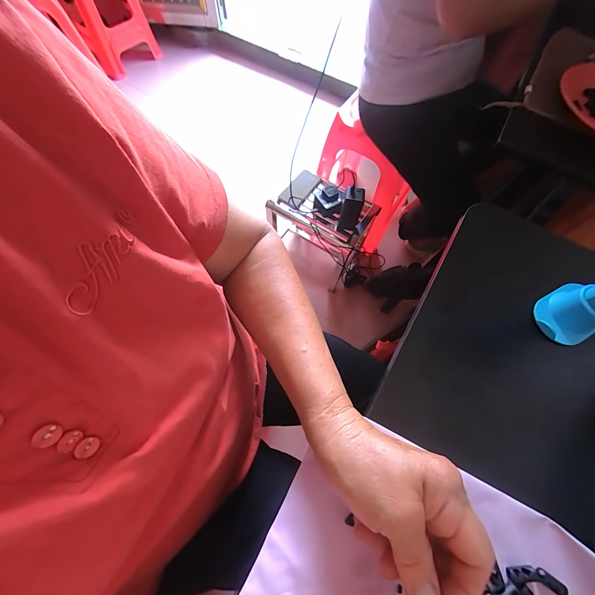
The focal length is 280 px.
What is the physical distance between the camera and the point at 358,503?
17.4 centimetres

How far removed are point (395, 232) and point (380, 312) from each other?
37.8 cm

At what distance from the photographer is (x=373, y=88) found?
73.4 centimetres

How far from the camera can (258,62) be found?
5.267ft

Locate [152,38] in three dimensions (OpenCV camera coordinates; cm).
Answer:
(-79.9, -142.3, 152.5)

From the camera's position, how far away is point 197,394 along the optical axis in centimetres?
21.4

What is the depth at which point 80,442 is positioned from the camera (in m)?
0.16

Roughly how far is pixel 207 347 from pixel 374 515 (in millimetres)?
159

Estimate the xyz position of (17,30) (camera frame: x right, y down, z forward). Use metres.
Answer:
(-0.117, -0.112, 0.116)

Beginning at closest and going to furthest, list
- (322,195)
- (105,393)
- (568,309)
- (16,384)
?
1. (16,384)
2. (105,393)
3. (568,309)
4. (322,195)

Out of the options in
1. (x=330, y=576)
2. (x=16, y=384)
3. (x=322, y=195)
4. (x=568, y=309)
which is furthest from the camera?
(x=322, y=195)

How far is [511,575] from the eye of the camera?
0.682ft

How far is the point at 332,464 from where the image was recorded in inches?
7.41

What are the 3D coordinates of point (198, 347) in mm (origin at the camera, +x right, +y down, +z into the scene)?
(-76, 39, 214)

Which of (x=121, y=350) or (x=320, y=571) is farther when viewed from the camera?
(x=320, y=571)

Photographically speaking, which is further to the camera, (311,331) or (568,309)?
(568,309)

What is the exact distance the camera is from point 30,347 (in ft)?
0.43

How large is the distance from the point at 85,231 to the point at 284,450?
0.46 meters

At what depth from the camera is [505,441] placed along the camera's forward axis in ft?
1.31

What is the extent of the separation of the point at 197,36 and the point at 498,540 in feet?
7.83

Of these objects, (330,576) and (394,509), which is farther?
(330,576)

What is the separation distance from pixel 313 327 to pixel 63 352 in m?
0.18

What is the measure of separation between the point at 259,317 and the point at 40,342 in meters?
0.17
